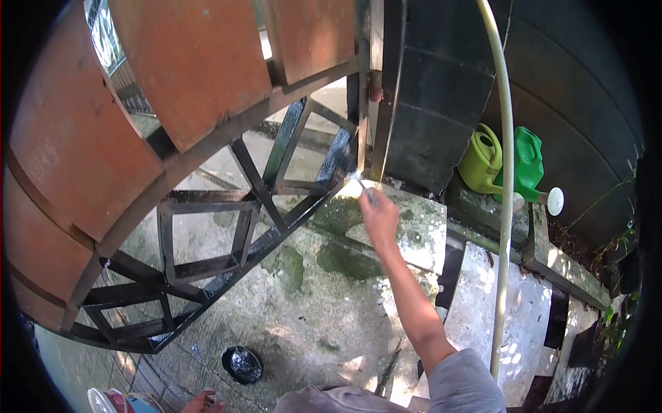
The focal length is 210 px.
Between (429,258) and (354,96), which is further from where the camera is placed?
(429,258)

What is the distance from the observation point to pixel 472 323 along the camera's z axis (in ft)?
1.723

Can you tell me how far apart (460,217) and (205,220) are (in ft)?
3.316

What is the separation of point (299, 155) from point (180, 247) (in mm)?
646

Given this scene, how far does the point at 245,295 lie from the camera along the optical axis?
2.031 ft

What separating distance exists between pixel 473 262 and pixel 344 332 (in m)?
0.547

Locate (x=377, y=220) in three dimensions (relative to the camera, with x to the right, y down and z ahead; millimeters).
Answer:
(98, 29, 413)

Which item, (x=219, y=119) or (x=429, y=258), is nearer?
(x=219, y=119)

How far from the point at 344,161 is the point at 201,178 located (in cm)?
69.9

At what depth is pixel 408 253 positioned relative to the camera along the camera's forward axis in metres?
0.567

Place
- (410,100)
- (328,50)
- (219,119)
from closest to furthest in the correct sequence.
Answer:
(219,119) → (328,50) → (410,100)

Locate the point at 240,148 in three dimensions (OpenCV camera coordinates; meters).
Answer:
(-0.124, -0.082, 0.274)

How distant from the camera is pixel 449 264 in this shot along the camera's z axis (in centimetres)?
92.4

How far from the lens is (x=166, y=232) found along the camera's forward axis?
24.2cm

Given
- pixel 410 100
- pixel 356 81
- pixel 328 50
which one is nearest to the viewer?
pixel 328 50

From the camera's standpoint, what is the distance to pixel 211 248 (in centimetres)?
70.0

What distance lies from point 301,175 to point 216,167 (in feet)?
1.335

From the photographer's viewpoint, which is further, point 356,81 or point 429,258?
point 429,258

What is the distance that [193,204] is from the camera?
26.3 cm

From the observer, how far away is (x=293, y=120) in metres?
0.322

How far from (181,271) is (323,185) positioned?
386 millimetres

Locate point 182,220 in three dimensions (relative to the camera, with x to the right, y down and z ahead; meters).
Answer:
(-0.652, 0.066, 0.788)

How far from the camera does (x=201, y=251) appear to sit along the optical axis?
707 mm
